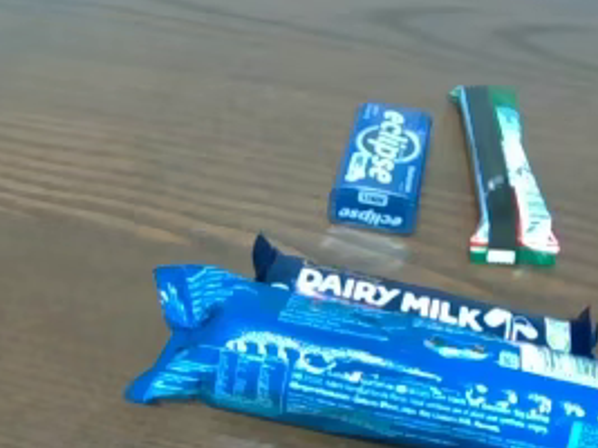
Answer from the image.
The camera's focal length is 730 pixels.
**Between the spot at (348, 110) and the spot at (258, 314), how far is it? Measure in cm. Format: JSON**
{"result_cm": 20.7}

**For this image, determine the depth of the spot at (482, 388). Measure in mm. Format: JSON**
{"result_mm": 235}

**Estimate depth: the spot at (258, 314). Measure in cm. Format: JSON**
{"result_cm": 25.1}

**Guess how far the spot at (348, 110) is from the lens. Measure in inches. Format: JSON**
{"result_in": 16.9}

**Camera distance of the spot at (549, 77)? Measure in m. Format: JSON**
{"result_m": 0.472}

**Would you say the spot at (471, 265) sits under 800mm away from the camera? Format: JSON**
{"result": true}

